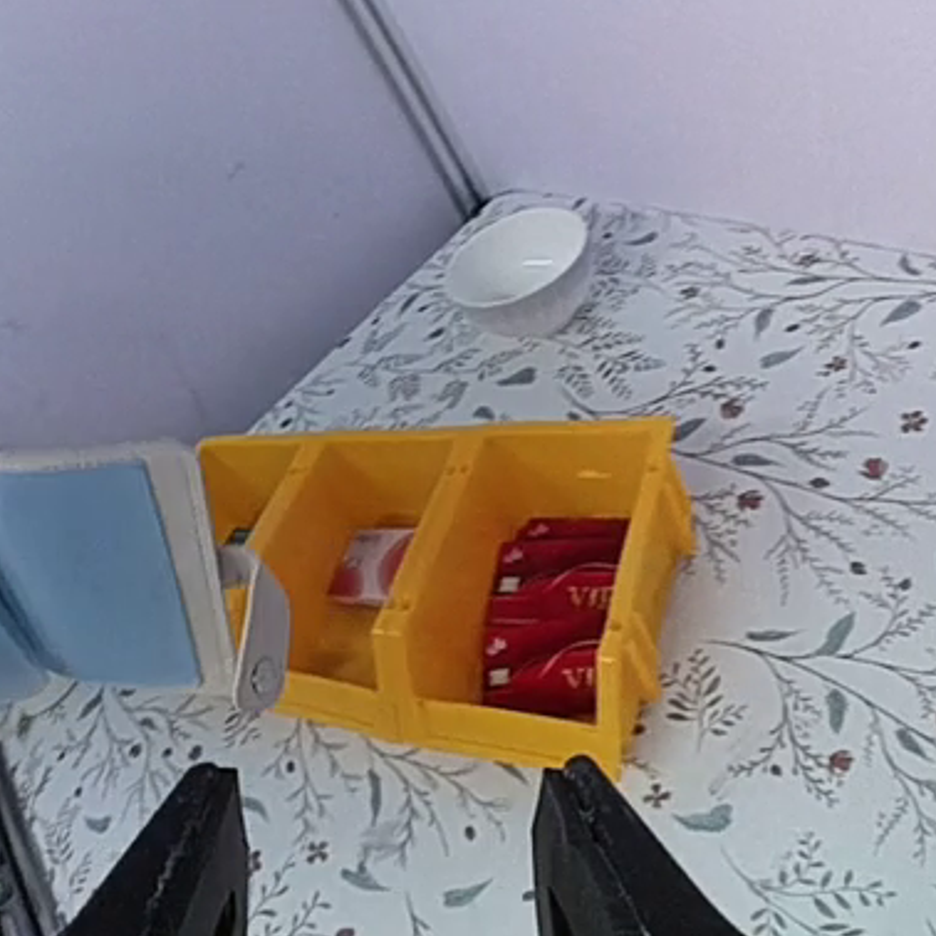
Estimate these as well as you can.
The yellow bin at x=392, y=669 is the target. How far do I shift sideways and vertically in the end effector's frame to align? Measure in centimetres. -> 0.7 cm right; 22.2 cm down
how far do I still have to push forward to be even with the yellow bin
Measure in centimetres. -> 24.1 cm
